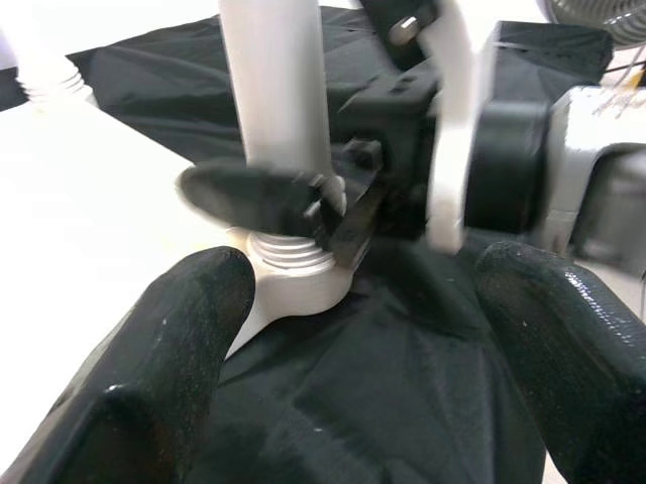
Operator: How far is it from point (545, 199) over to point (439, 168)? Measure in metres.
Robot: In the real scene, point (545, 199) and point (439, 168) are separated by 0.032 m, point to point.
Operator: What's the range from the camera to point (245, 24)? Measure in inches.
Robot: Point (245, 24) is at a depth of 5.2 in.
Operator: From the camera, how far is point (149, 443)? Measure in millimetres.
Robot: From where the picture was taken, point (149, 443) is about 59 mm away.
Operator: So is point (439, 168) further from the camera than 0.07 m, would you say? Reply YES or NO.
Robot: YES.
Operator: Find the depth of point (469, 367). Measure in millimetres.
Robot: From the viewpoint of this photo, point (469, 367) is 165 mm away.
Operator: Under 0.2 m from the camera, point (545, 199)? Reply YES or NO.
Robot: YES.
